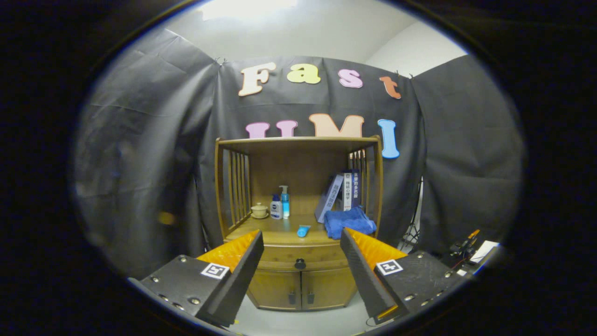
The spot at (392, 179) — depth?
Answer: 913 millimeters
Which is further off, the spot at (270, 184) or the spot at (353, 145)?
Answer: the spot at (270, 184)
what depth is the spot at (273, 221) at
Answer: 681 millimeters
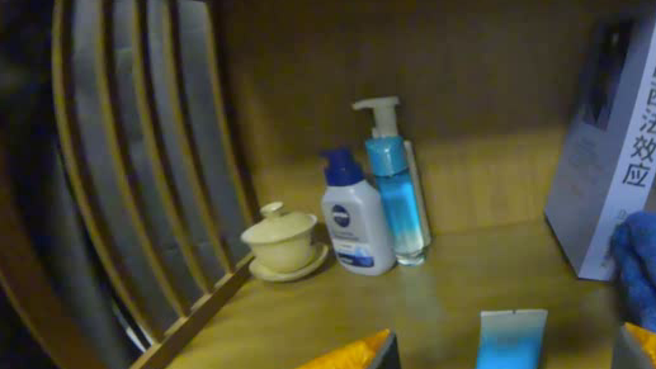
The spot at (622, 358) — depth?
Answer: 103 millimeters
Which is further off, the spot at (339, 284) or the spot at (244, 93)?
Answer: the spot at (244, 93)
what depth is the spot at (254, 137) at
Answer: 503 millimeters
